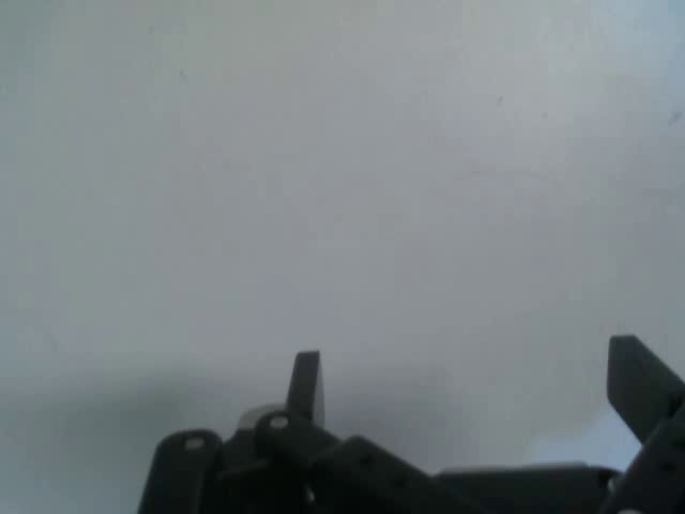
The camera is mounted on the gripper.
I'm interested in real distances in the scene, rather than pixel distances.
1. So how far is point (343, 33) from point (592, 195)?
12.6cm
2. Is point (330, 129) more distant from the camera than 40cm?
No
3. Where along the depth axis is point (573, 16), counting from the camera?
27.2cm
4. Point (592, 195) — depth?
27.9cm
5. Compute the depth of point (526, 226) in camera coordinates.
28.0cm
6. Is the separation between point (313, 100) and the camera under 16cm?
No
